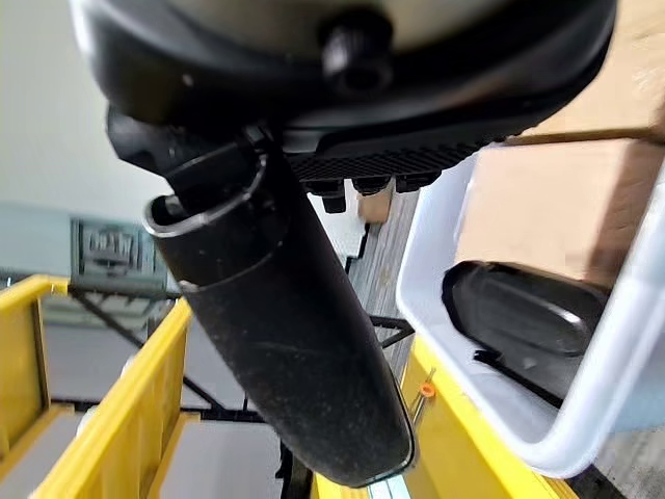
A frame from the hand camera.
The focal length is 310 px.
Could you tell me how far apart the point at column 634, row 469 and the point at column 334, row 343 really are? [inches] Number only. 33.6
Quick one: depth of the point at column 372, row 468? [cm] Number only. 8.2
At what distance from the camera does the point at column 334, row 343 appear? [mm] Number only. 67
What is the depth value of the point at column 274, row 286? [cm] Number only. 6.0
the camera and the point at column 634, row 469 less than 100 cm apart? Yes.
